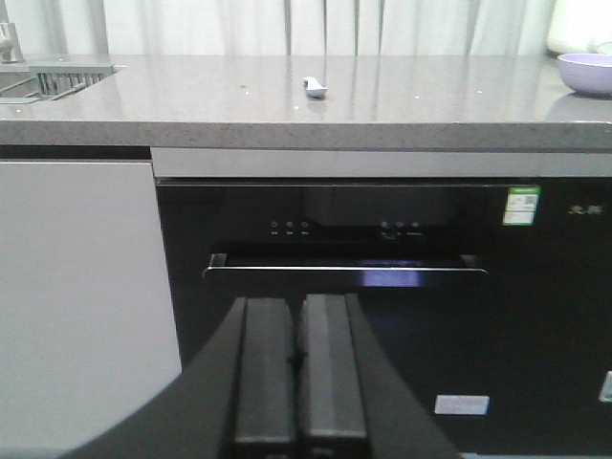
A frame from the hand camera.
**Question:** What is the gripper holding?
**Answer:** Nothing.

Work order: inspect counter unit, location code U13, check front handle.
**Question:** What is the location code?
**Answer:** The location code is U13.

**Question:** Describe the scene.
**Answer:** A speckled grey countertop runs across the top of the view, with a metal rack-like item on the left, a small pale object near the middle and a purple bowl on the right. Below it are a black front with a horizontal handle and a plain light panel on the left. Dark gripper fingers reach up from the bottom edge.

**Question:** Which has the lower depth value, point (409, 310) or the sink rack at (57, 78)? Answer in a sentence.
**Answer:** Between point (409, 310) and the sink rack at (57, 78), the one more in the foreground is point (409, 310).

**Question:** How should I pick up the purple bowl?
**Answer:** Grip it gently by the rim and keep it level as you lift.

